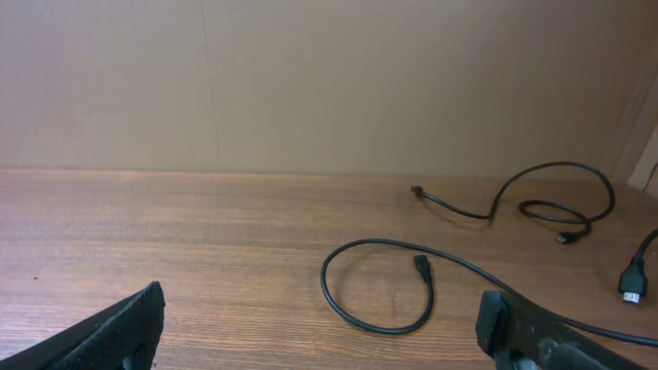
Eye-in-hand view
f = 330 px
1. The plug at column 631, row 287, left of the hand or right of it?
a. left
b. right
b
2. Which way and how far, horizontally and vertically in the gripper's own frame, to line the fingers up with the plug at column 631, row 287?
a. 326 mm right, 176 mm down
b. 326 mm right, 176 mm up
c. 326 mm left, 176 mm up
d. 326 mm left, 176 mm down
a
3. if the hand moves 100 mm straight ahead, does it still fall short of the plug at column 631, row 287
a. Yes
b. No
a
